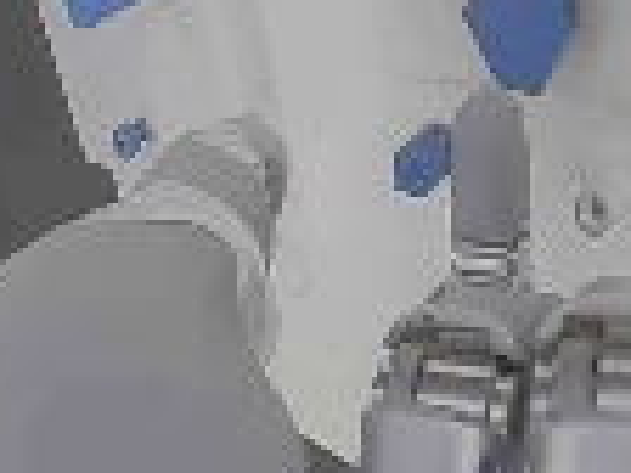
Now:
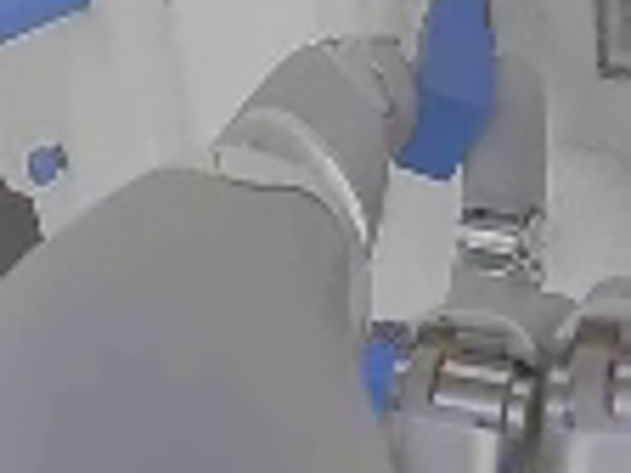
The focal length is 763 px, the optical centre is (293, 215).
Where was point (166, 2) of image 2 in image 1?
out of view
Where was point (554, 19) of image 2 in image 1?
out of view
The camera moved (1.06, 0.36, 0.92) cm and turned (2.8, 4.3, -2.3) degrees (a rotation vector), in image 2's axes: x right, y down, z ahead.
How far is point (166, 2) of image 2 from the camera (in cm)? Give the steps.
Same point in image 1: out of view, so can't triangulate
Depth ~ 24.1 cm
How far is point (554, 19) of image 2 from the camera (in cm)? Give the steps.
Same point in image 1: out of view, so can't triangulate
Depth ~ 14.3 cm
